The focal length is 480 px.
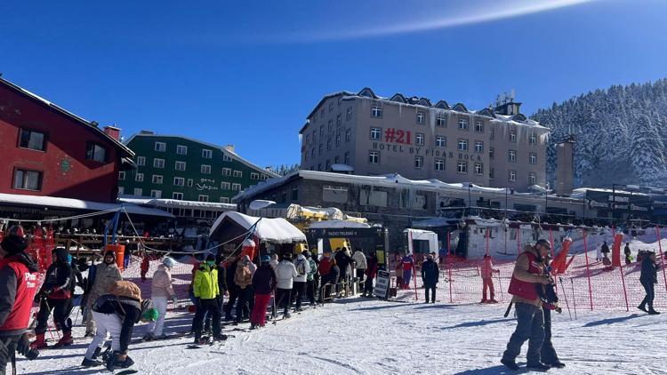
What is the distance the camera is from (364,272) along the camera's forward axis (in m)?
17.2

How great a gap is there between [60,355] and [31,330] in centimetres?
136

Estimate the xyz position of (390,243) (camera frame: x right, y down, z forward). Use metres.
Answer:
(4.01, 3.95, 33.88)

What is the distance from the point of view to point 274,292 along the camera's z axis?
1080 centimetres

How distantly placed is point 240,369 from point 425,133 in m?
38.3

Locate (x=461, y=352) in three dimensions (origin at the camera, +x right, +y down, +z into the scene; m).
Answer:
(2.03, 2.63, 7.71)

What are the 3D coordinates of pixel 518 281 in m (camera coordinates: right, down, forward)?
(2.48, 1.26, 6.51)

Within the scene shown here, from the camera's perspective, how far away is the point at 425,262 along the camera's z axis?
14.6 m

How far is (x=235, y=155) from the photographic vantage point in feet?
191

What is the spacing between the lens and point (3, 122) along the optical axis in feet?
93.4

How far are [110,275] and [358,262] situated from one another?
9928mm

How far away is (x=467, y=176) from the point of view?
4391 centimetres

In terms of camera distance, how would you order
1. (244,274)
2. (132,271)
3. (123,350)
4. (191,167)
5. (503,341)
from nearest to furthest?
(123,350)
(503,341)
(244,274)
(132,271)
(191,167)

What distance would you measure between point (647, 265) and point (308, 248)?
10835 mm

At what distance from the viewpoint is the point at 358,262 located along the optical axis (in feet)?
55.2

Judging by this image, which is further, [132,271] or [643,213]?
[643,213]

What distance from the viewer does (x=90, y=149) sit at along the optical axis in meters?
32.2

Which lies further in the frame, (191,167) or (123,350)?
(191,167)

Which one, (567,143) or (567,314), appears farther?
(567,143)

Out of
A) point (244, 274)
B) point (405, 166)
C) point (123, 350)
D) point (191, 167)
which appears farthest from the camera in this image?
point (191, 167)

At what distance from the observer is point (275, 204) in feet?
74.7

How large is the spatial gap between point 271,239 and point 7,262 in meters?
11.4

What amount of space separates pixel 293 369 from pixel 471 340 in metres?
3.69
